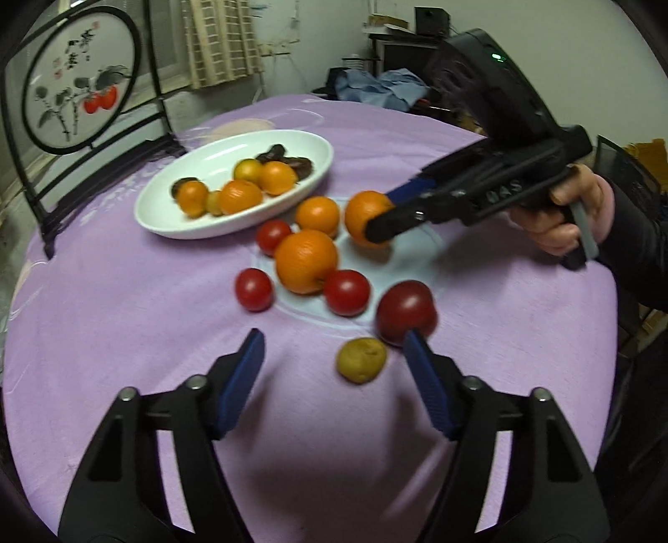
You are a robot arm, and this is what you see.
Which way the red tomato at (346, 289) moves to reach the white plate at (212, 163), left or right in the image: left.
the red tomato at (346, 289) is the destination; in depth from the camera, the white plate at (212, 163) goes closer
Toward the white plate at (212, 163), the red tomato at (346, 289) must move in the image in this vertical direction: up.
